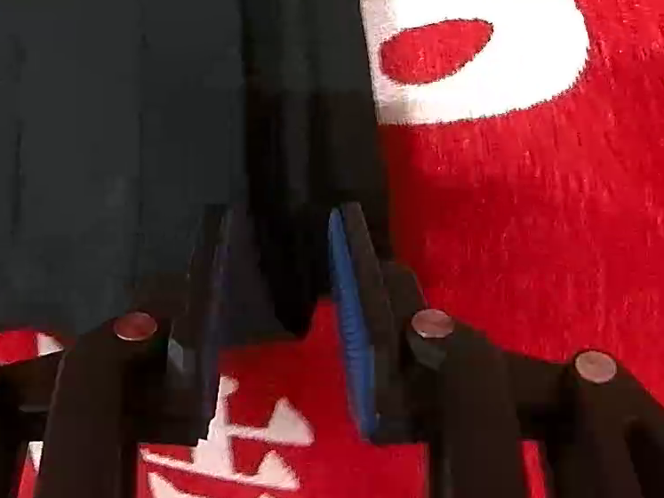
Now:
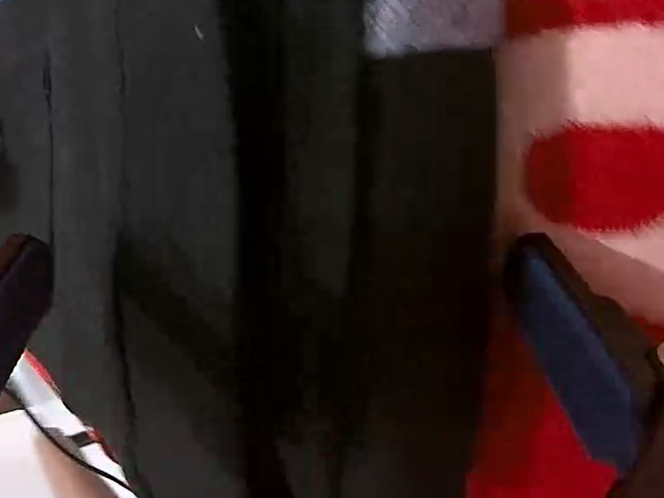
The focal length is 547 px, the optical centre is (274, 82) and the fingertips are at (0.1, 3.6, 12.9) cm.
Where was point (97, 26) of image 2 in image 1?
out of view
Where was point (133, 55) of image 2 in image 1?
out of view
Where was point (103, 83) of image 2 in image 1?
[115, 21]
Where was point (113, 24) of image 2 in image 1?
out of view
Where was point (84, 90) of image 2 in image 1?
[88, 34]
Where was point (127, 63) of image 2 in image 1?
out of view
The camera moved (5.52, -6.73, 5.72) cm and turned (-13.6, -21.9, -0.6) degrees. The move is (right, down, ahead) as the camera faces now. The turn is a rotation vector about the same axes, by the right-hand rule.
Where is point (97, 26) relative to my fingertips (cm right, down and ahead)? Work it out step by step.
In image 1: out of view, so can't triangulate
Depth ≈ 13.5 cm
Right of the camera = (x - centre x) * depth / focal length = (97 - 274) * 13.5 / 547 = -4.4 cm
Down from the camera = (y - centre y) * depth / focal length = (26 - 82) * 13.5 / 547 = -1.4 cm
From the fingertips = (right, down, depth) - fingertips = (-4.4, -1.4, 13.5) - (0.1, 3.6, 12.9) = (-4.5, -5.0, 0.6) cm
Would the fingertips close on that exact spot? no
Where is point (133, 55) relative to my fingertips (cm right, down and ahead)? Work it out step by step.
In image 1: out of view, so can't triangulate
Depth ≈ 11.7 cm
Right of the camera = (x - centre x) * depth / focal length = (133 - 274) * 11.7 / 547 = -3.0 cm
Down from the camera = (y - centre y) * depth / focal length = (55 - 82) * 11.7 / 547 = -0.6 cm
From the fingertips = (right, down, depth) - fingertips = (-3.0, -0.6, 11.7) - (0.1, 3.6, 12.9) = (-3.1, -4.2, -1.2) cm
Would the fingertips close on that exact spot? no
